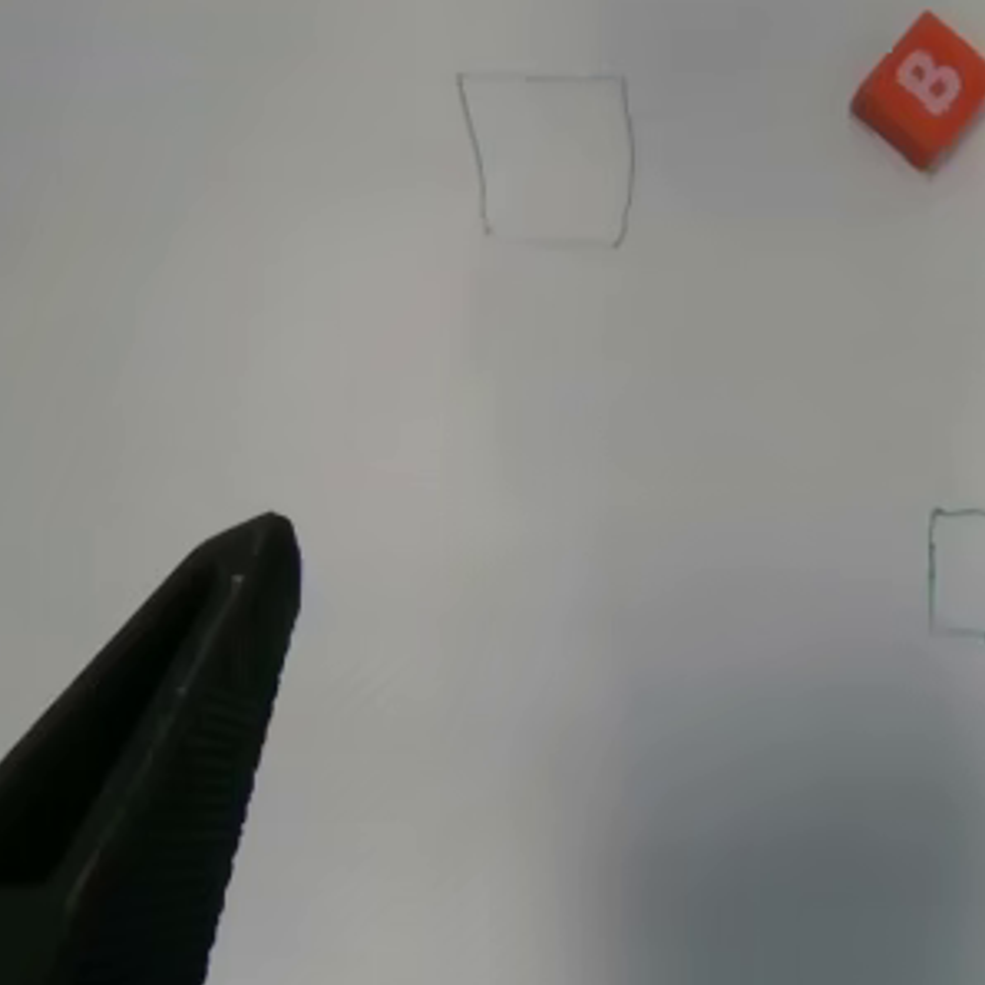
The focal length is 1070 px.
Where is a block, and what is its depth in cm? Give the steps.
Location: (927, 87)
Opposite edges: (887, 58), (966, 124)
Apparent span = √((966 − 887)² + (124 − 58)²) = 103 px
Actual span ≈ 2.9 cm
Distance from the camera = focal length × actual span ÷ apparent span = 1070 × 2.9 ÷ 103 = 30.1 cm
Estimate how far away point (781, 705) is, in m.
0.32
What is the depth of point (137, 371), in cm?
31.1
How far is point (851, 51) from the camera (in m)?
0.32
